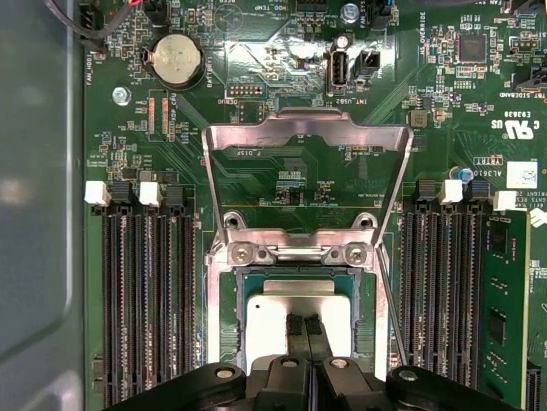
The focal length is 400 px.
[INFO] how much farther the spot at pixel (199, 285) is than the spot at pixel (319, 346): 3 cm.
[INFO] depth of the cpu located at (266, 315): 16 cm.
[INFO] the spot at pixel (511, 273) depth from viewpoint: 14 cm.
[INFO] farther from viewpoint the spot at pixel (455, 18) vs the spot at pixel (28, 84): The spot at pixel (455, 18).
